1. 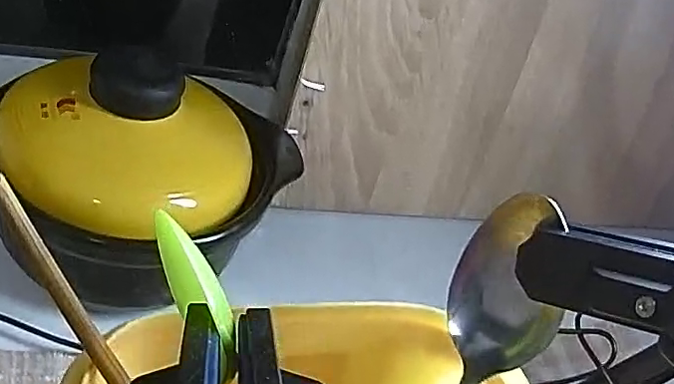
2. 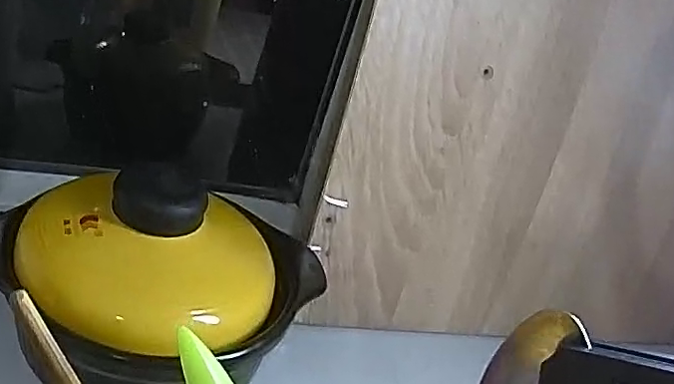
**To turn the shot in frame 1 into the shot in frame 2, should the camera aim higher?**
Yes.

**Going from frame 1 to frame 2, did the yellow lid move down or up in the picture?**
Down.

